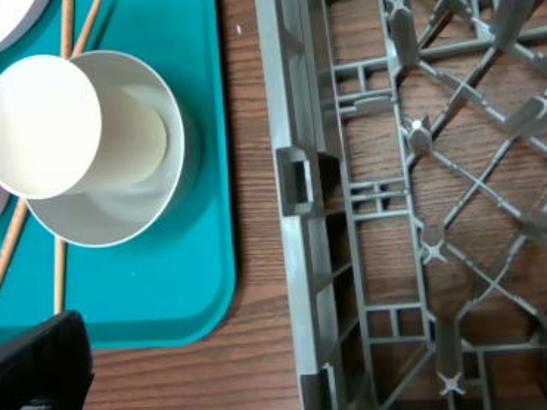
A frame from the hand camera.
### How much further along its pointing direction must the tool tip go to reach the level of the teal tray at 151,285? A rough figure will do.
Moving straight along its axis, the tool tip reaches the level of the teal tray after 19 centimetres.

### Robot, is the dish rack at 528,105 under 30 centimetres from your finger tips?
yep

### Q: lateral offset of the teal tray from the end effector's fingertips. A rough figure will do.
To line the gripper up with the teal tray, it needs to move 11 centimetres to the left.

